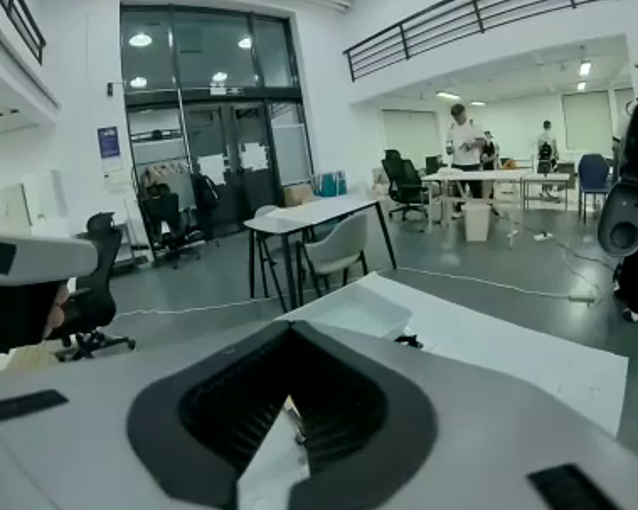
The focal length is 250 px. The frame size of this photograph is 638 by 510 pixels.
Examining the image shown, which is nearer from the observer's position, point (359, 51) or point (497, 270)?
point (497, 270)

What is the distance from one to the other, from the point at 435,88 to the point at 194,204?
15.662ft

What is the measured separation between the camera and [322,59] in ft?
13.861

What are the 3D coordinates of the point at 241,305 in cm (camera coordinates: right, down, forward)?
(-68.0, 46.5, 223.9)

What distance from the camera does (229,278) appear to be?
9.266ft

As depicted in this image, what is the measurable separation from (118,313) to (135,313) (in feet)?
0.743

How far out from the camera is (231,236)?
4.454 m

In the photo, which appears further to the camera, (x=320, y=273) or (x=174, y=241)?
(x=174, y=241)

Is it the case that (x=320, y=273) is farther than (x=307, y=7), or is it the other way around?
(x=307, y=7)

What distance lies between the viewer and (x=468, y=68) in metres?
2.896

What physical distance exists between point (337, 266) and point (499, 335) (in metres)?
1.277

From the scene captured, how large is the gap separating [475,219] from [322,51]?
14.546 feet

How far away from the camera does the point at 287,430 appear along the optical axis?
15.63 inches

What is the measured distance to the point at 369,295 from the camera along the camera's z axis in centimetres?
50.0

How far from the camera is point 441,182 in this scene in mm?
3072

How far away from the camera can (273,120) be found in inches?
171.79

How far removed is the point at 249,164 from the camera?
14.261 feet

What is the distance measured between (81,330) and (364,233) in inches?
79.40

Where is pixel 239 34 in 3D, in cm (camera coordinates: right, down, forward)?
(-146.5, -412.8, 352.5)

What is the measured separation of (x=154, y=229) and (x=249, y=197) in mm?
1858

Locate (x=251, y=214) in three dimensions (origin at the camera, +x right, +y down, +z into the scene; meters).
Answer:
(-1.252, -0.730, 4.581)

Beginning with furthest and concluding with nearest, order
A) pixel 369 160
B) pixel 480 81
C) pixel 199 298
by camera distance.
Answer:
pixel 369 160, pixel 480 81, pixel 199 298

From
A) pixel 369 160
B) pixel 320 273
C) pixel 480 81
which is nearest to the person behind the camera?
pixel 320 273
